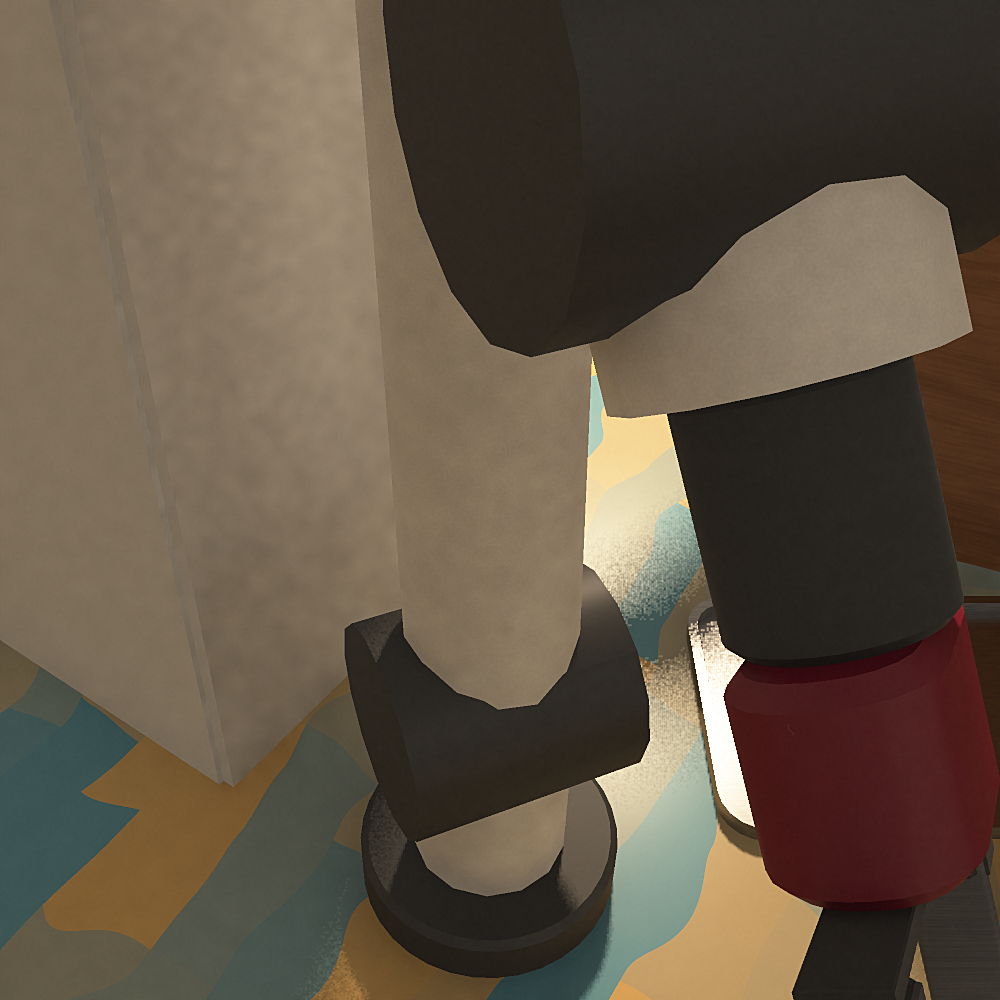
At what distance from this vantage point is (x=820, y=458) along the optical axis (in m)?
0.263

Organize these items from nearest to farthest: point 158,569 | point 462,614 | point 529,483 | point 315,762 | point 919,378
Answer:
point 529,483 < point 462,614 < point 158,569 < point 315,762 < point 919,378

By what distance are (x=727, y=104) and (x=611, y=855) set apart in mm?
527

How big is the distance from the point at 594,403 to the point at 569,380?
0.563 meters

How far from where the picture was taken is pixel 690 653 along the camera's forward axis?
0.829 meters

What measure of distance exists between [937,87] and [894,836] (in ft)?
0.491

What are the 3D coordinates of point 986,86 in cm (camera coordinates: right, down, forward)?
(9.4, -8.0, 24.6)

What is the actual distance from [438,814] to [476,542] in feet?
0.455

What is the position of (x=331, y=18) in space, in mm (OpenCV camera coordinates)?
(-74, -211, 557)

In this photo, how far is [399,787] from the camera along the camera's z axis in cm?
58.9

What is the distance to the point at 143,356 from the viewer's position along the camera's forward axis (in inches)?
21.43

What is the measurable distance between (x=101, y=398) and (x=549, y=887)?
0.336 meters

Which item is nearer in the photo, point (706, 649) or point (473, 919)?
point (473, 919)

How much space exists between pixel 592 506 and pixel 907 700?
2.236 feet

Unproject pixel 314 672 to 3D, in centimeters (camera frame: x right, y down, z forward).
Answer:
(-11.3, 10.6, 77.8)

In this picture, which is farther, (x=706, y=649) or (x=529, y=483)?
(x=706, y=649)

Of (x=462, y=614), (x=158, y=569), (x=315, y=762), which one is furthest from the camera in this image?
(x=315, y=762)

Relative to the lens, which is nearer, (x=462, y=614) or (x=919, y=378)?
(x=462, y=614)

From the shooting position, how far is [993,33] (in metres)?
0.241

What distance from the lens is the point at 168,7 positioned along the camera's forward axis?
479 millimetres

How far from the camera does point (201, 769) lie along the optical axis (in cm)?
75.5

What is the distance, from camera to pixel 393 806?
617 millimetres

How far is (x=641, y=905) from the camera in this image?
2.291 feet
